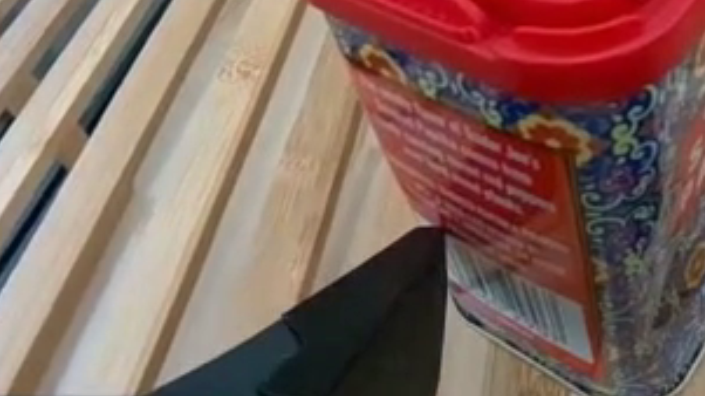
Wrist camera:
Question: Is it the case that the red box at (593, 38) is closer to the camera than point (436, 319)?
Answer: yes

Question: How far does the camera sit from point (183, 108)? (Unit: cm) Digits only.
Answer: 22.1

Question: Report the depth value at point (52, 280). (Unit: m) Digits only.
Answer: 0.192

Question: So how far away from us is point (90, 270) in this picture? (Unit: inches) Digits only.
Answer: 7.8

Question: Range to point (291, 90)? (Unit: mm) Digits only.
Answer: 214

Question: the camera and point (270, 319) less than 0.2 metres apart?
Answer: yes

